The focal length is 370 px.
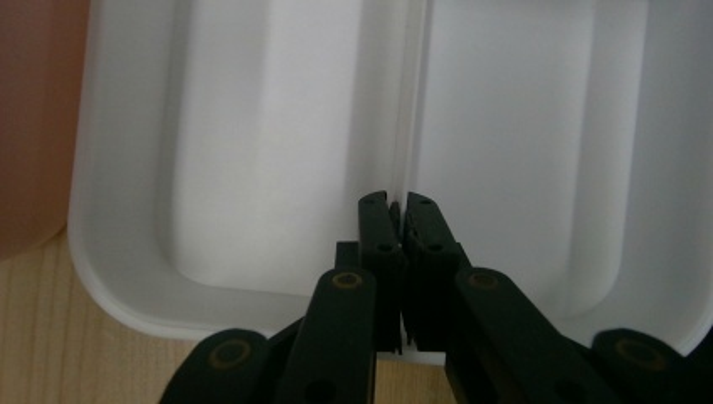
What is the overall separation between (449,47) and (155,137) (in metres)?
0.093

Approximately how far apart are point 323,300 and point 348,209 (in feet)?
0.161

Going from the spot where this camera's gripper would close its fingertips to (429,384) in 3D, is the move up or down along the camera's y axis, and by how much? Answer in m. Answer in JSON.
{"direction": "down", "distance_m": 0.057}

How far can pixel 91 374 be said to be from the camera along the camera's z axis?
123 mm

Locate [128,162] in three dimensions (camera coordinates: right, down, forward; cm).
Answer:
(-6.1, -1.1, 9.7)

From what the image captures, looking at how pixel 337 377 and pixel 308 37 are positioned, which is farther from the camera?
pixel 308 37

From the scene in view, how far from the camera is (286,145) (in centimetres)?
11.0

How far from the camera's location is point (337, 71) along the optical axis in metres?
0.110

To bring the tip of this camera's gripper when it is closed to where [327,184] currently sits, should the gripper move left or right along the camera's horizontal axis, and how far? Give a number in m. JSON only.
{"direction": "left", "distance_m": 0.019}

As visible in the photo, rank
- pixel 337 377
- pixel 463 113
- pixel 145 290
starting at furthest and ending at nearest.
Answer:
pixel 463 113 > pixel 145 290 > pixel 337 377

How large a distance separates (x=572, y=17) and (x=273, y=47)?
100mm

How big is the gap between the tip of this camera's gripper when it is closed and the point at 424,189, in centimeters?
1.7

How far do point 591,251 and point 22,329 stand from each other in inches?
7.67

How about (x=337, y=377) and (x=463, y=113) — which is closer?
(x=337, y=377)

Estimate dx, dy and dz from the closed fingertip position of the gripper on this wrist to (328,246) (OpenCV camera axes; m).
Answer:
(-0.018, 0.006, -0.001)

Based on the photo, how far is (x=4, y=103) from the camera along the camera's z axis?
88 mm

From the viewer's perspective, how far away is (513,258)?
0.121 metres

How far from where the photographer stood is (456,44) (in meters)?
0.115

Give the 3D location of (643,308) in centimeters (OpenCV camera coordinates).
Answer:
(9.5, 3.5, 12.1)

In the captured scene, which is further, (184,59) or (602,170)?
(602,170)

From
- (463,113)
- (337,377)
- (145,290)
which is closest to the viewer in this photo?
(337,377)

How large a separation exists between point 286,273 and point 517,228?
3.00 inches

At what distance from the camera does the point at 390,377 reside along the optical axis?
0.128 metres

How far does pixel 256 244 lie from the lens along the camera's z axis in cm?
10.9

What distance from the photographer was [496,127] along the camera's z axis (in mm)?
119

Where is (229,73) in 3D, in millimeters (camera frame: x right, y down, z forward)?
(-38, -38, 108)

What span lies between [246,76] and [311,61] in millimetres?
20
